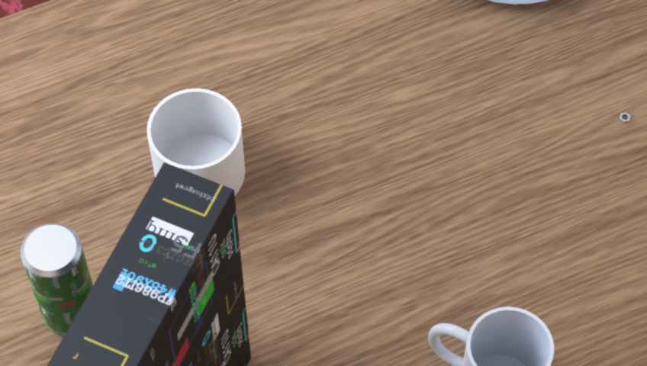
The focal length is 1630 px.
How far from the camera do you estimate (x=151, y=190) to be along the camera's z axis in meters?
1.232

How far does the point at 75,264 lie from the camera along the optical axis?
55.65 inches

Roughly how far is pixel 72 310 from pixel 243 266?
176mm

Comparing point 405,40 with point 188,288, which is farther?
point 405,40

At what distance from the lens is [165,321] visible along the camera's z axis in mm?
1186

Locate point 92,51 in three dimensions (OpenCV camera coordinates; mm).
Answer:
(-237, -135, 1678)

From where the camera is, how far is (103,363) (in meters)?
1.162

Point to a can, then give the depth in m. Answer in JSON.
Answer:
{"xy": [56, 274], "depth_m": 1.406}

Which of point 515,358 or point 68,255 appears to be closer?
point 68,255

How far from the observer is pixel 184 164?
160.7 cm

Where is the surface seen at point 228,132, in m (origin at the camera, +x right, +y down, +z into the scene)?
(-0.093, -0.050, 1.600)

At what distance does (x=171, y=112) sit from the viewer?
157.3 cm

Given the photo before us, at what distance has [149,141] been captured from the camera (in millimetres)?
1529

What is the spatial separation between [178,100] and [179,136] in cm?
6.4

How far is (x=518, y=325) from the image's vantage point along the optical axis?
1.445m

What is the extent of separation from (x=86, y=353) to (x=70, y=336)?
18 millimetres

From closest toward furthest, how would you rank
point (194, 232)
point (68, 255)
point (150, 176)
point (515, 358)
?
point (194, 232)
point (68, 255)
point (515, 358)
point (150, 176)

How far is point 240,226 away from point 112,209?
0.127 meters
